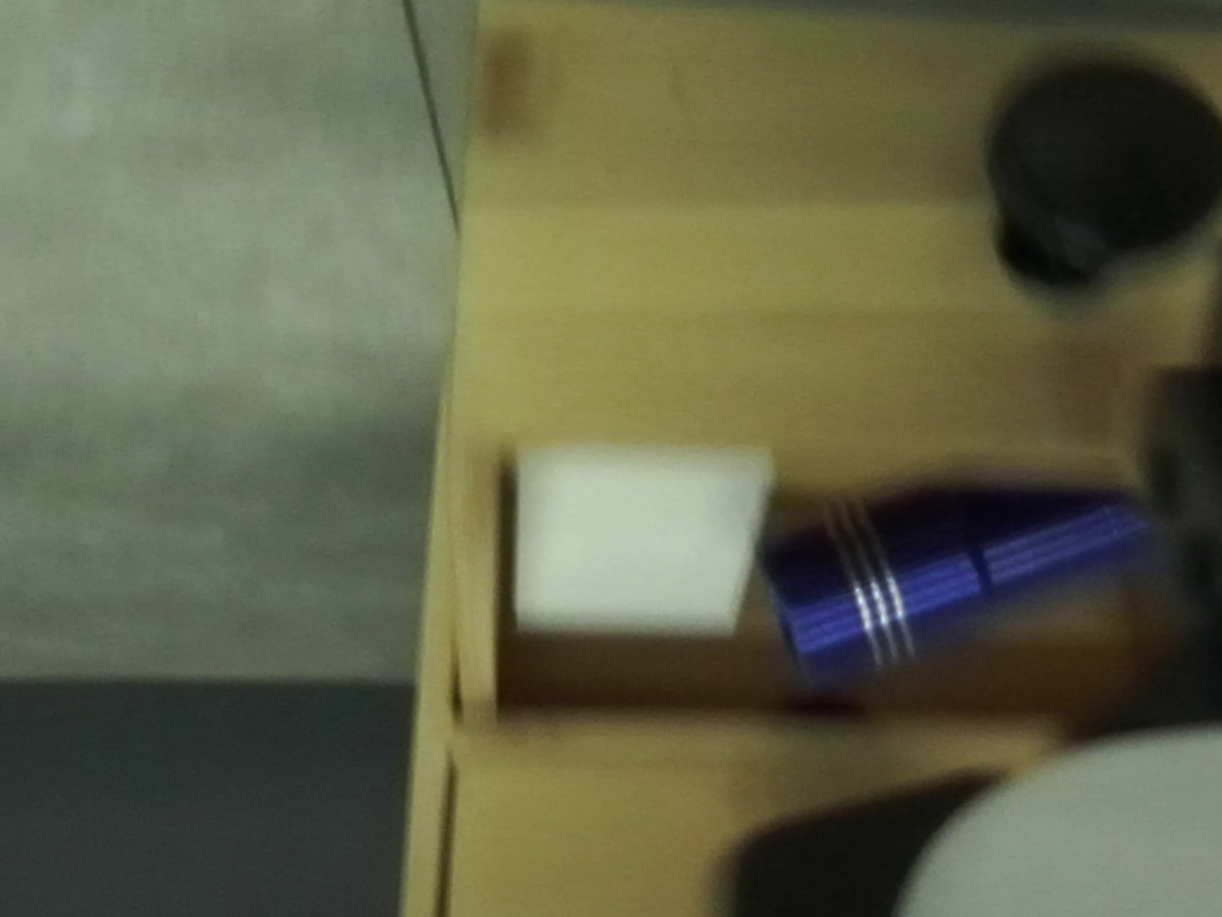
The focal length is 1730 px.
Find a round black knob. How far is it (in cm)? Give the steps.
Pixel: (1110, 166)
Opposite edges: (993, 218), (1211, 102)
Apparent span = sqrt((1211 - 993)^2 + (218 - 102)^2) = 247 px
True span: about 3.3 cm
Depth = focal length * true span / apparent span = 1730 * 3.3 / 247 = 23.1 cm
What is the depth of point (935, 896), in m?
0.080
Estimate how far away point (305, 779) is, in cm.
63.7
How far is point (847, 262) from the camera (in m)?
0.240
